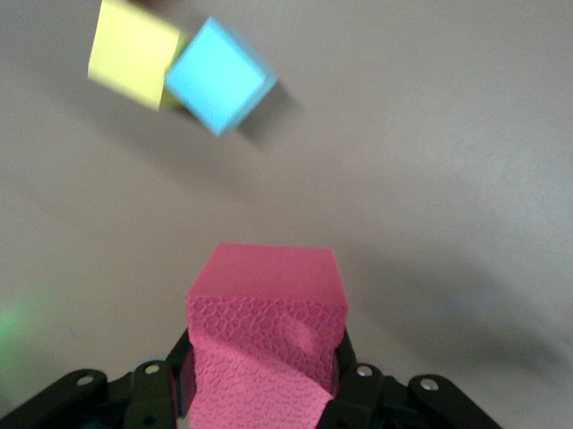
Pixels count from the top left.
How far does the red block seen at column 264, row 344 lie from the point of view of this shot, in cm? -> 12.8 centimetres
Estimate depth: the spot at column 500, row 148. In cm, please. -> 31.7 centimetres
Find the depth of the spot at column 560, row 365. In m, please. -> 0.399 metres
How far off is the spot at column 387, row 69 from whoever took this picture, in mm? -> 304 millimetres
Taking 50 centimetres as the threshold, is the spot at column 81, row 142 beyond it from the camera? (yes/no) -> no
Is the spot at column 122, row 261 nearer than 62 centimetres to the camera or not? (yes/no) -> yes
